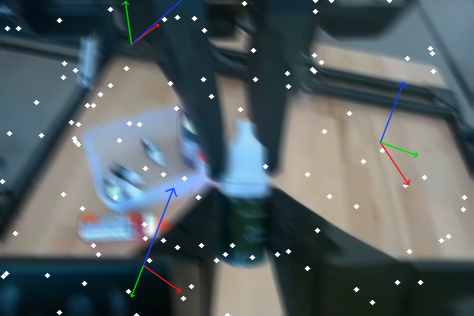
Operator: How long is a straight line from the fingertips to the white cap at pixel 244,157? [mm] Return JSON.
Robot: {"answer_mm": 22}
